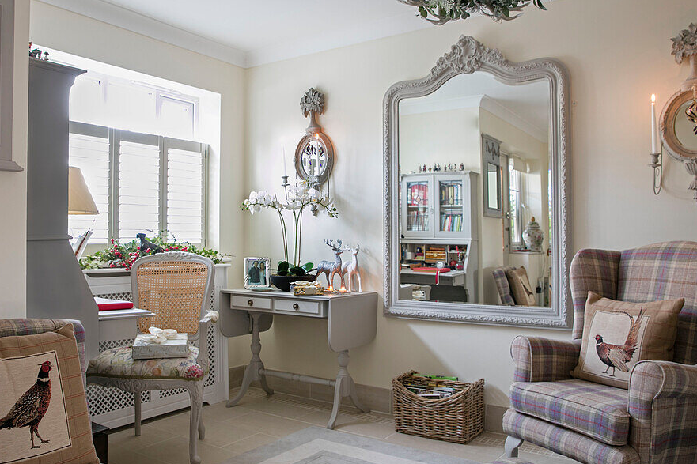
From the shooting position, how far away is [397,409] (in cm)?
359

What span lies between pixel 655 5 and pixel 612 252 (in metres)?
1.33

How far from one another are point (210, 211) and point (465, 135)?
2.04 meters

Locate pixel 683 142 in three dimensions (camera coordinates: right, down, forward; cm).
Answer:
(170, -46, 309)

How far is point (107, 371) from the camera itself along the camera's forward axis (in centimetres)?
283

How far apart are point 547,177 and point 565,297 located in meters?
0.69

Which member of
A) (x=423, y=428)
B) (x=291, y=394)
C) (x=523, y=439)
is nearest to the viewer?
(x=523, y=439)

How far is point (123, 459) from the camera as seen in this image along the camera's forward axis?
303cm

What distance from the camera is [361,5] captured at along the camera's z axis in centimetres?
380

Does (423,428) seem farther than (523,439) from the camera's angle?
Yes

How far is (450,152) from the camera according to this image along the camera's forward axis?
3.78 meters

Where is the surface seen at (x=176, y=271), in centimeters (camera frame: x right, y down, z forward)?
(-108, 25, 366)

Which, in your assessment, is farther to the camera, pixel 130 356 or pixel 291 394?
pixel 291 394

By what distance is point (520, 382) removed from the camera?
2772 mm

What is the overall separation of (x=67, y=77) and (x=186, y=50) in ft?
6.21

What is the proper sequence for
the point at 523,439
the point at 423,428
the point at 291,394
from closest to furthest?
1. the point at 523,439
2. the point at 423,428
3. the point at 291,394

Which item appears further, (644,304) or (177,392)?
(177,392)

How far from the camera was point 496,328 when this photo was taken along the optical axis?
3.59 meters

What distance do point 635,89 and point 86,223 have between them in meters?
3.36

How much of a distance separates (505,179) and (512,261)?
491 mm

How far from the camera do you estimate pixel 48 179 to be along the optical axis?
2.46m

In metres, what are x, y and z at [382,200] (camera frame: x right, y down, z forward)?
(0.23, -0.22, 4.05)

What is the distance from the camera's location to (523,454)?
3.25 meters
